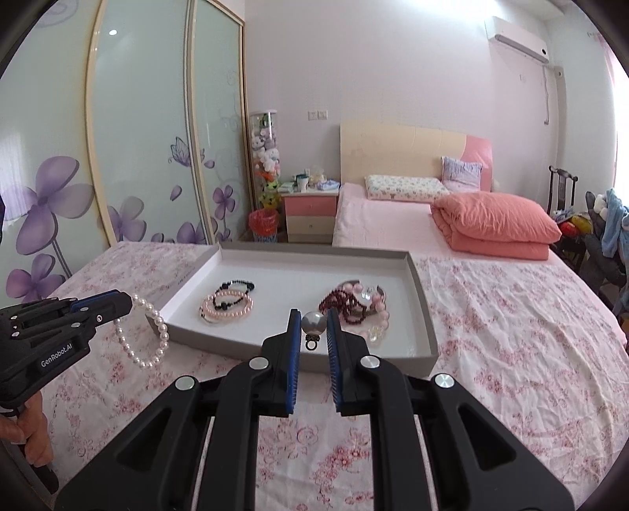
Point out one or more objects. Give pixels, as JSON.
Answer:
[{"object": "pearl ring", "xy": [313, 323]}]

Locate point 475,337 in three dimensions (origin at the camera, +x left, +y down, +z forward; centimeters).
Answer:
(-19.5, 9.9, 23.4)

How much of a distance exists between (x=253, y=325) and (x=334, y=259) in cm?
16.9

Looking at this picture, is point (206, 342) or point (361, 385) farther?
point (206, 342)

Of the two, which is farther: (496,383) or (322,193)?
(322,193)

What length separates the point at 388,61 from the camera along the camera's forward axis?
157.9 cm

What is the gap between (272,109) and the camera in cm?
183.2

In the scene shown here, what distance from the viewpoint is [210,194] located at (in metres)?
1.618

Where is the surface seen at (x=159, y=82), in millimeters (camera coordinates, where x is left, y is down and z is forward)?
(881, -987, 906)

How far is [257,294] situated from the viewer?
33.3 centimetres

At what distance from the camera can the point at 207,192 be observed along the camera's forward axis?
1581 mm

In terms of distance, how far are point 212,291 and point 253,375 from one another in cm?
30.5

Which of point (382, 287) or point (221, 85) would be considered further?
point (221, 85)

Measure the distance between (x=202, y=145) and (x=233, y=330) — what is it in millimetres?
1596

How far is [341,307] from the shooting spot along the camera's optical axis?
27.7 cm

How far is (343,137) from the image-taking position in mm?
1933

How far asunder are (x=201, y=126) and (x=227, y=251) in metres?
1.453

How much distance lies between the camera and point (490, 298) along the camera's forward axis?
0.954 feet
